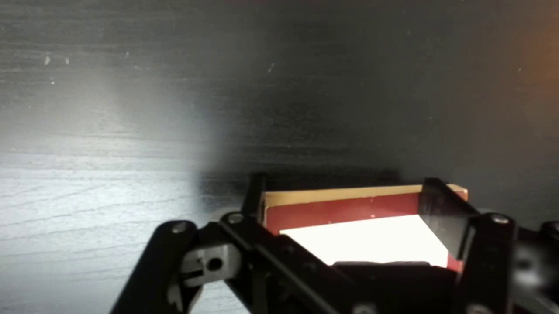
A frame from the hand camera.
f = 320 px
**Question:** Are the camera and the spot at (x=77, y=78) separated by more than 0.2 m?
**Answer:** No.

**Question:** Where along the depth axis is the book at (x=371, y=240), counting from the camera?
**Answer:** 0.175 m.

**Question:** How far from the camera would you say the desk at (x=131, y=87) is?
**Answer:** 0.145 m.

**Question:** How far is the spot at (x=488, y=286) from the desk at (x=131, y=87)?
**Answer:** 0.150 m.

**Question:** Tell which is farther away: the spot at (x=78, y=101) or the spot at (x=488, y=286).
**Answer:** The spot at (x=78, y=101).

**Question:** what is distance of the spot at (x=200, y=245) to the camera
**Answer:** 0.109 m.

